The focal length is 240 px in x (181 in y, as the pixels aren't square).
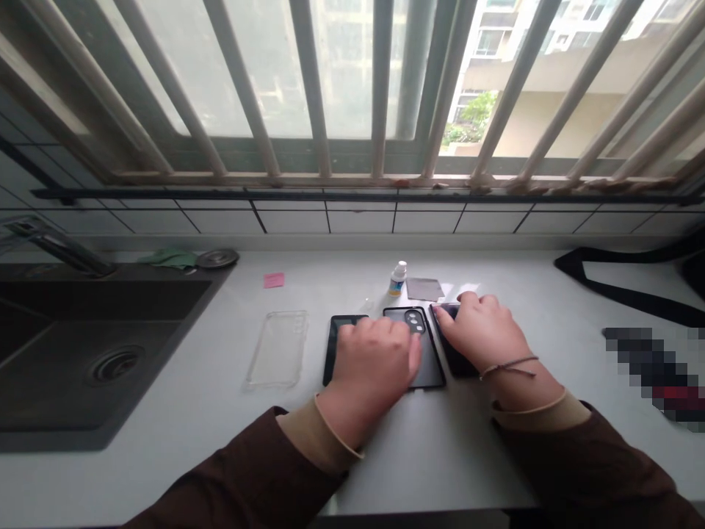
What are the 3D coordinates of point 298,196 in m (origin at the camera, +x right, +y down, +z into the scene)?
(-0.106, -0.183, 0.487)

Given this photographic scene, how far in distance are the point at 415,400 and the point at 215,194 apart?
0.589 meters

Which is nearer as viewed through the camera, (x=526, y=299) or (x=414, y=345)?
(x=414, y=345)

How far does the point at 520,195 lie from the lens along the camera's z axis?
0.456 metres

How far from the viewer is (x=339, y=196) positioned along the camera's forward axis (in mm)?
493

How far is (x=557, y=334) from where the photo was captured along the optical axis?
1.256 feet

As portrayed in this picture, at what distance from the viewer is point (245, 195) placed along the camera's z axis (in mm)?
492

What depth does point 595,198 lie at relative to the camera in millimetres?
460

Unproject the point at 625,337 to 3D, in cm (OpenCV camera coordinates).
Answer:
(43.3, 15.4, 33.5)

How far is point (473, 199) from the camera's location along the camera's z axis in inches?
18.80

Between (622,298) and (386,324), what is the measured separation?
49.7 cm

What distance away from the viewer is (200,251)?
60.5 cm

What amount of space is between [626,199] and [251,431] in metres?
0.826

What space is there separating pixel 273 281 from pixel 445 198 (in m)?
0.432

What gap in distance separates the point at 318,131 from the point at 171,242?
0.492 metres

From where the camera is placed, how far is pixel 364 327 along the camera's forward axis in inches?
12.00

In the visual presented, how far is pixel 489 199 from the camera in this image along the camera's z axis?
0.479 m

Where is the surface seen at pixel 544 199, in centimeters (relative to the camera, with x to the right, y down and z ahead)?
(40.9, -18.5, 46.7)

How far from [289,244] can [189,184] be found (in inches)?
9.56
